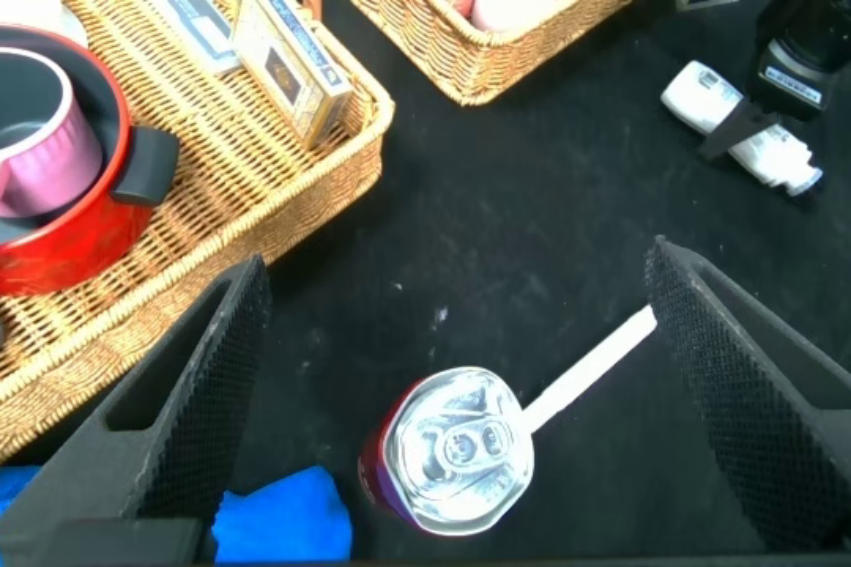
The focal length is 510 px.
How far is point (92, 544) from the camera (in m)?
0.059
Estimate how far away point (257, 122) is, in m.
0.369
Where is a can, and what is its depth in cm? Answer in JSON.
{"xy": [448, 454], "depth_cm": 16.9}
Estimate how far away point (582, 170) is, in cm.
41.0
